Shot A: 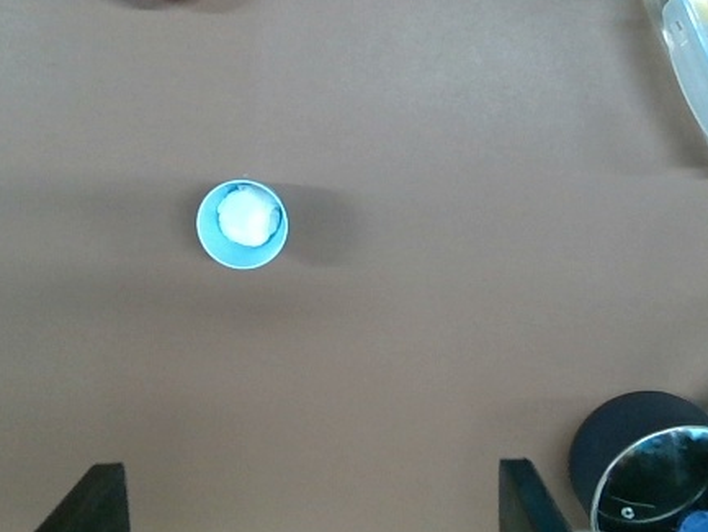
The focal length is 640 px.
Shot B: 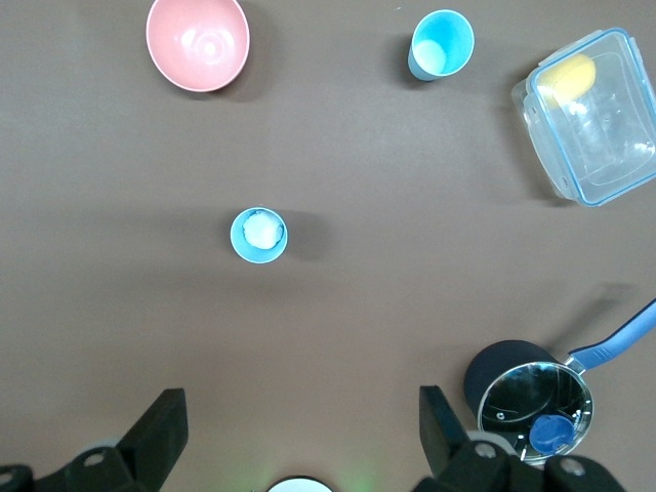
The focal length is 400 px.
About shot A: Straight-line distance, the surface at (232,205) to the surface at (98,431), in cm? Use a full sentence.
The actual distance between the surface at (232,205) and the surface at (98,431) is close to 28.7 cm.
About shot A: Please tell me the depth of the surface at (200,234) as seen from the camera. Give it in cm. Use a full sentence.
The distance from the camera to the surface at (200,234) is 56.0 cm.
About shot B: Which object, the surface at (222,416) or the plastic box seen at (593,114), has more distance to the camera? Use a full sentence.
Of the surface at (222,416) and the plastic box seen at (593,114), the one farther from the camera is the surface at (222,416).
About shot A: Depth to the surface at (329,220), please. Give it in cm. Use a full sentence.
From where the picture was taken, the surface at (329,220) is about 61.5 cm away.
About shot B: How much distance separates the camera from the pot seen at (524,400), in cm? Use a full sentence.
The distance from the camera to the pot seen at (524,400) is 59.3 cm.
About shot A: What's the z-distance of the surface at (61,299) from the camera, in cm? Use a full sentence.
The surface at (61,299) has a depth from the camera of 63.6 cm.
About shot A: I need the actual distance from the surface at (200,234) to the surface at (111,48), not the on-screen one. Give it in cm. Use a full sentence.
The direct distance between the surface at (200,234) and the surface at (111,48) works out to 19.6 cm.
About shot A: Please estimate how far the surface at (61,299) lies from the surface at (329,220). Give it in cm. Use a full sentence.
Measured in 3D, the distance from the surface at (61,299) to the surface at (329,220) is 28.2 cm.
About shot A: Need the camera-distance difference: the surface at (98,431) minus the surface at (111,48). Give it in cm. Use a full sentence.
The surface at (98,431) is more remote from the camera than the surface at (111,48) by 9.5 cm.
